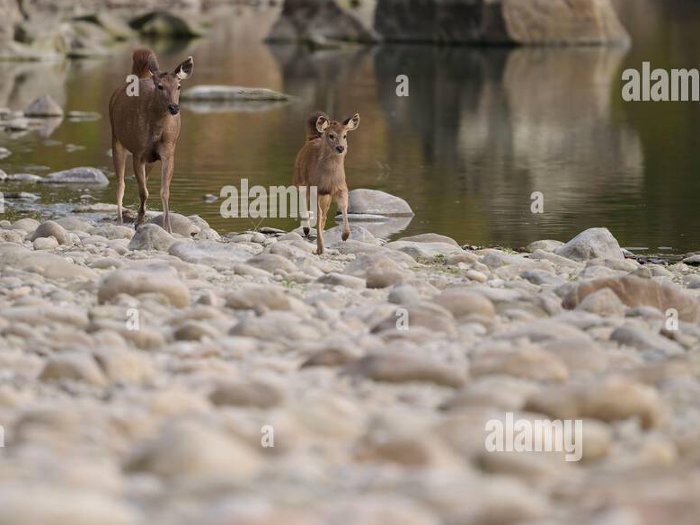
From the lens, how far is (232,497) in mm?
4714

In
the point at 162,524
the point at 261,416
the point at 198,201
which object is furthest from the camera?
the point at 198,201

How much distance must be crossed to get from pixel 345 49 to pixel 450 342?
2057 cm

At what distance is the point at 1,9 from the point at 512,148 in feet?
38.1

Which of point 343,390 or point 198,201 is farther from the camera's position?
point 198,201

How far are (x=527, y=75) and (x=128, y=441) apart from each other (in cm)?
1866

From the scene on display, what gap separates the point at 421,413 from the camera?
5.78 metres

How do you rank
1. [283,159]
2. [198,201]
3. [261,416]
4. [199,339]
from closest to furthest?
[261,416] < [199,339] < [198,201] < [283,159]

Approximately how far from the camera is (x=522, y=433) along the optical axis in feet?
18.0

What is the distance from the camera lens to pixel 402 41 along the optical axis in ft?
93.1

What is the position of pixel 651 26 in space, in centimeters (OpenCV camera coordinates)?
(591, -464, 3015)

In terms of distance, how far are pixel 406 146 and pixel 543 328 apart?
9.24 meters

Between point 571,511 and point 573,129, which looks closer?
point 571,511

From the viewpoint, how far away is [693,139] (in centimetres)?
1674

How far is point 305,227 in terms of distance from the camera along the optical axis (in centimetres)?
1048

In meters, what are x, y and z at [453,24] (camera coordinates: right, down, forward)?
(1.88, -4.33, 27.73)

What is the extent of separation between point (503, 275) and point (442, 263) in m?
0.58

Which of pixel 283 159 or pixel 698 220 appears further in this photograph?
pixel 283 159

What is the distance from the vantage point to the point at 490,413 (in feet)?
18.9

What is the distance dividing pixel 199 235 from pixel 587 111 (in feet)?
31.9

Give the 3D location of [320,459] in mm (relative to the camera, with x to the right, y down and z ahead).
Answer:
(-102, 676, 5209)

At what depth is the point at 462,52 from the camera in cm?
2679

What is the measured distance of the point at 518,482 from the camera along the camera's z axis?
5.03 meters
